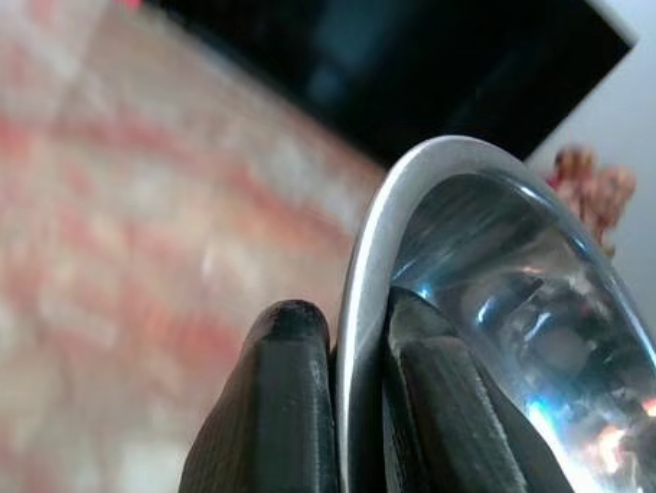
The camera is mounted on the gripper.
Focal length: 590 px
Compute the depth of the spot at (x=180, y=108) in camera coordinates. Reply in plain English.
=> The depth is 22.1 in.
Next: the bowl at (x=521, y=365) or the spot at (x=2, y=291), which is closer to the camera? Reply in plain English.
=> The nearer one is the bowl at (x=521, y=365).
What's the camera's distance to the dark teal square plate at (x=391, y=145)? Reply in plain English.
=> I don't see any dark teal square plate in this image.
